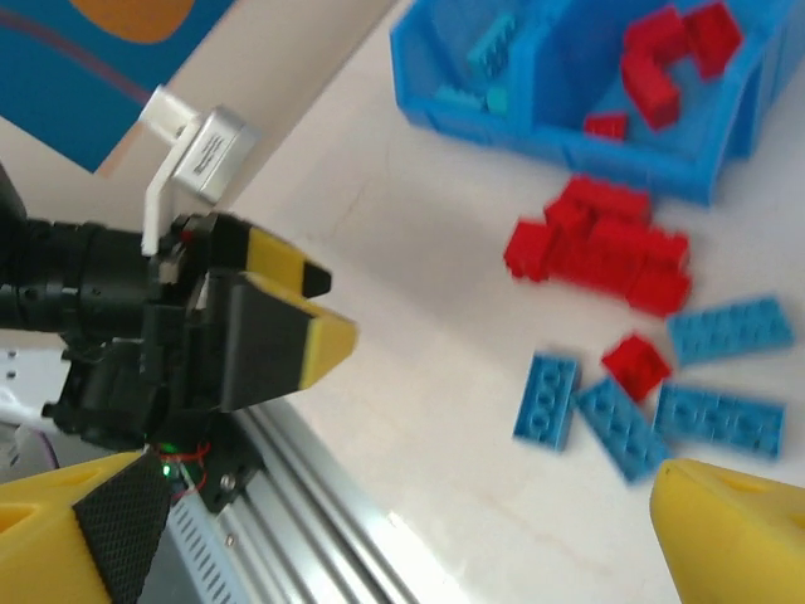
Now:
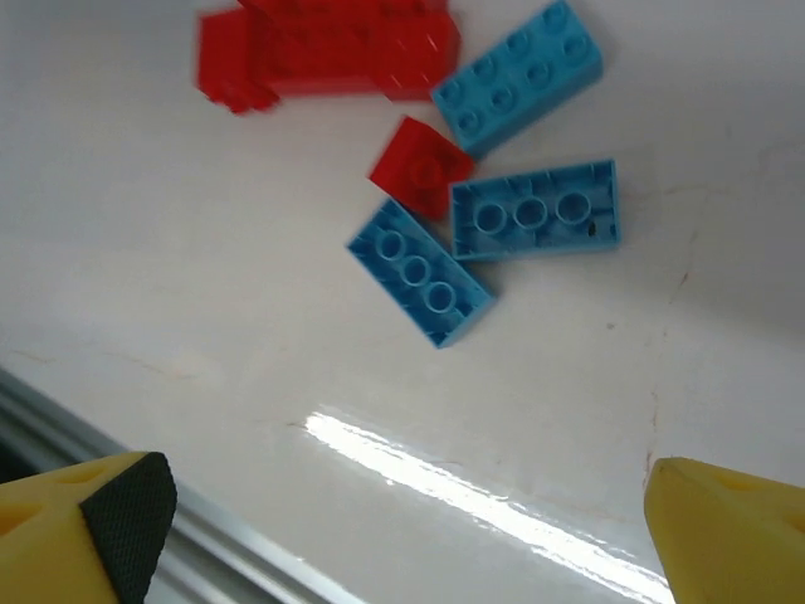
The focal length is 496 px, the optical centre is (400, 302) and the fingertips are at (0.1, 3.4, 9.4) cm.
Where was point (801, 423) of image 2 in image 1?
out of view
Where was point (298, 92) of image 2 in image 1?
[564, 280]
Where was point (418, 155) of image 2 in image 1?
[637, 357]
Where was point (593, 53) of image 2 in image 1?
[790, 335]
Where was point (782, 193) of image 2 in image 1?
out of view
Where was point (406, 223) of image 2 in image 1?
[619, 394]
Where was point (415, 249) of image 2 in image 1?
[620, 413]
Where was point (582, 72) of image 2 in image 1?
[779, 343]
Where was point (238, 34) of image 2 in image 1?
[542, 238]
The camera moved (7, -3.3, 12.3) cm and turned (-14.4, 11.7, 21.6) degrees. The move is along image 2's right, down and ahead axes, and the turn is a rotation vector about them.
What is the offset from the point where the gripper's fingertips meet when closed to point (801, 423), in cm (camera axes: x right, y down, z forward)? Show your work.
Same point in image 1: out of view, so can't triangulate
Estimated depth ≈ 17.6 cm
Right of the camera ≈ 14.4 cm
Down from the camera ≈ 4.4 cm
From the fingertips = (right, down, depth) - fingertips = (14.4, 4.4, 17.6) - (0.1, 3.4, 9.4) = (14.3, 1.0, 8.2) cm
Between the fingers? no
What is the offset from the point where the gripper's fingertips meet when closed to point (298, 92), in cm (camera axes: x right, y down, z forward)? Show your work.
Same point in image 1: (564, 280)
Lens distortion: small
Corrected for the turn = (564, 280) rotated by (14.4, -11.7, -21.6) degrees = (422, 115)
Shift in x = 422 - 298 = 124 px
Pixels from centre = 422 - 400 = 22 px
Depth = (focal length · move right - pixels from centre · move ahead) / shift = (496 · 7 - 22 · 12.3) / 124 = (3472 - 270.6) / 124 = 3201.4 / 124 = 25.8 cm
Right of the camera = (x - centre x) · depth / focal length = (298 - 400) · 25.8 / 496 = -5.3 cm
Down from the camera = (y - centre y) · depth / focal length = (92 - 302) · 25.8 / 496 = -10.9 cm
From the fingertips = (right, down, depth) - fingertips = (-5.3, -10.9, 25.8) - (0.1, 3.4, 9.4) = (-5.4, -14.3, 16.4) cm
Between the fingers? no
